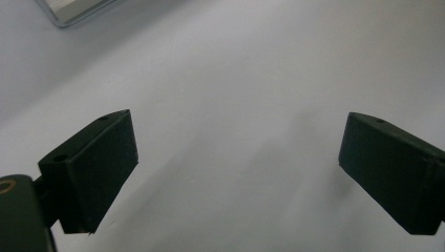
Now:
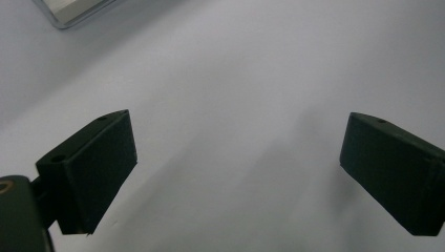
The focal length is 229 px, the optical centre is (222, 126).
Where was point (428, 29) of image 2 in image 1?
[422, 33]
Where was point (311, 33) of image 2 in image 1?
[309, 35]
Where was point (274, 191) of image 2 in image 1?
[272, 190]
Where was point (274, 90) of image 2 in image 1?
[272, 91]
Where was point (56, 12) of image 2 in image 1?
[56, 10]
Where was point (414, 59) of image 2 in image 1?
[408, 62]
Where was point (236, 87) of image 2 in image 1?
[235, 88]
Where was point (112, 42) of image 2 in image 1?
[112, 42]
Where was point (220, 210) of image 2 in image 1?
[220, 209]
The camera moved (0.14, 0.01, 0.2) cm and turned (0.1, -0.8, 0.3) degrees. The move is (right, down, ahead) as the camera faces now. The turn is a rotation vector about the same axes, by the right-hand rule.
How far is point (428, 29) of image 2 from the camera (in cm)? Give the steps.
In image 1: (422, 33)
Lens distortion: small
Corrected for the turn = (422, 33) rotated by (-0.1, 0.8, -0.3) degrees = (427, 31)
Disparity in y = 31 − 29 = 2 px, too small to triangulate
Depth by eye ≈ 14.9 cm
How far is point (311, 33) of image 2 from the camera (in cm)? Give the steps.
In image 1: (309, 35)
Lens distortion: small
Corrected for the turn = (309, 35) rotated by (-0.1, 0.8, -0.3) degrees = (312, 35)
Disparity in y = 35 − 33 = 2 px, too small to triangulate
Depth by eye ≈ 15.3 cm
